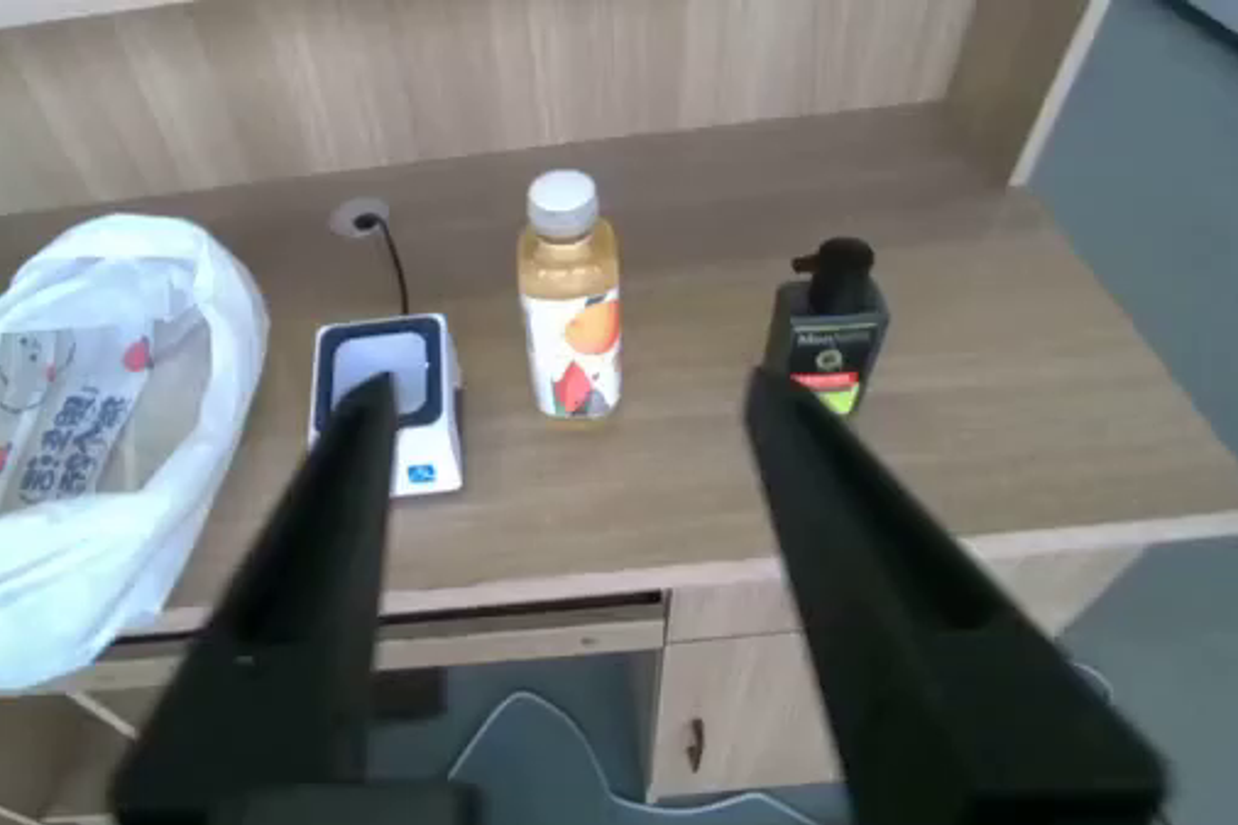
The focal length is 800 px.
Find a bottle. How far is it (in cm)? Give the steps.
Position in the image: (568, 268)
Edges: (518, 297), (616, 293)
Span in the image = sqrt((616 - 518)**2 + (297 - 293)**2) = 98 px
Actual span ~ 6.0 cm
Distance from the camera = focal length * actual span / span in the image = 800 * 6.0 / 98 = 49.0 cm
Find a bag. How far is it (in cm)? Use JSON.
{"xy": [84, 419], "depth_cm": 62.0}
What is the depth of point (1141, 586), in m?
1.227
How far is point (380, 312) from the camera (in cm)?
67.5
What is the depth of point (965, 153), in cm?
73.2
